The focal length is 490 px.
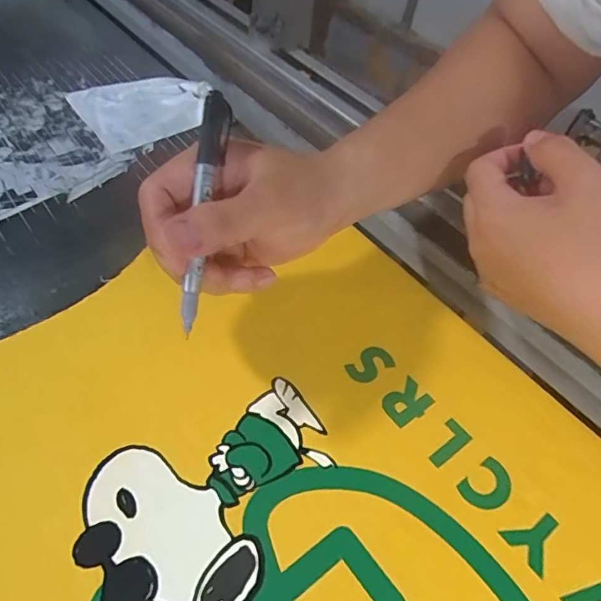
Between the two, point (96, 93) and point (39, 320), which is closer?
point (39, 320)

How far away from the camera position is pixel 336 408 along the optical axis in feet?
0.991

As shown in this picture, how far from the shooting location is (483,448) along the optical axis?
0.972 feet

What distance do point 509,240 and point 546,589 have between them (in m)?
0.185

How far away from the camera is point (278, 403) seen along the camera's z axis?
298 mm

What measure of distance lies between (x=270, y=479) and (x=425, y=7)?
1.304 m

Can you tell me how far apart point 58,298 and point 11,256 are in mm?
64

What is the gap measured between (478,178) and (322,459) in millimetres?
203

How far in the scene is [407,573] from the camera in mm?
246

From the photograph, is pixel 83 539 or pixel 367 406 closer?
pixel 83 539

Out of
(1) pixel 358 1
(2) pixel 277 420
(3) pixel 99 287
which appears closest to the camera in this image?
(2) pixel 277 420

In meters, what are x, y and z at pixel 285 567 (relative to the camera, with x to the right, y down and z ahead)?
(-0.007, 0.132, 0.241)

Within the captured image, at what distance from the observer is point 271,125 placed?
0.516 meters

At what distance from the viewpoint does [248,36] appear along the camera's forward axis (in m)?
0.552

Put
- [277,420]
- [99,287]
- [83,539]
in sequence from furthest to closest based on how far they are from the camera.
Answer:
[99,287], [277,420], [83,539]

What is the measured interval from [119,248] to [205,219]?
0.179 meters

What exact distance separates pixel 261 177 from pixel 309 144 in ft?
0.821

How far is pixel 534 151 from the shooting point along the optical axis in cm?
31.9

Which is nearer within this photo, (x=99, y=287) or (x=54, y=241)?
(x=99, y=287)

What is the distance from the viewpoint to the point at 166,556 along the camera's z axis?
0.237m

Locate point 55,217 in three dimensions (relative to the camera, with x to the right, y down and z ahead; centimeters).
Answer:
(-19.9, -6.7, 38.9)

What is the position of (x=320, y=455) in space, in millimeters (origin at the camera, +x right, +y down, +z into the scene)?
(11, 89, 280)

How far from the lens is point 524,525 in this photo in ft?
0.886
